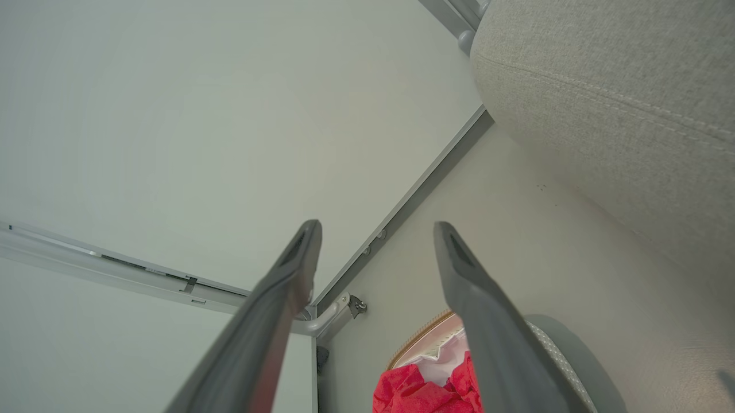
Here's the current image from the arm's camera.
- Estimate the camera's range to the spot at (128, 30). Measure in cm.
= 50
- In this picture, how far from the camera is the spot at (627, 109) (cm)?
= 18
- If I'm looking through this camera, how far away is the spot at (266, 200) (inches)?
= 30
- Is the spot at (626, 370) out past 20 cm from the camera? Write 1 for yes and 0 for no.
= 1
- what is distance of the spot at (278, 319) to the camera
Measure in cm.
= 7
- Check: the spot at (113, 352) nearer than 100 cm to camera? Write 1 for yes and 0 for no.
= 1
